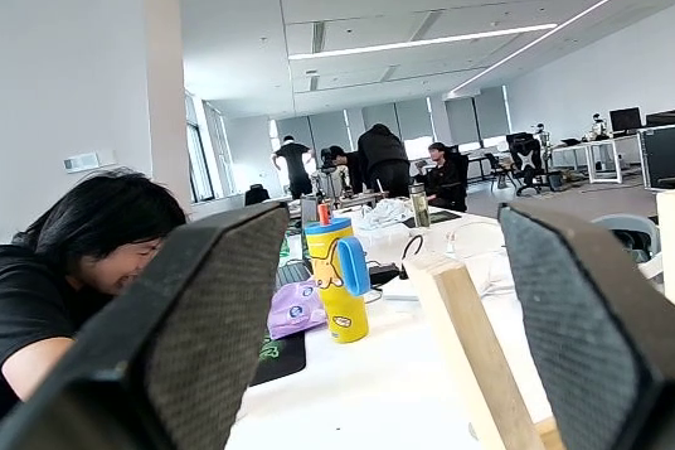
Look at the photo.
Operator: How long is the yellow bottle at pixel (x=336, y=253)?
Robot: 20.6 cm
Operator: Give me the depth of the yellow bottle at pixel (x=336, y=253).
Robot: 63.5 cm
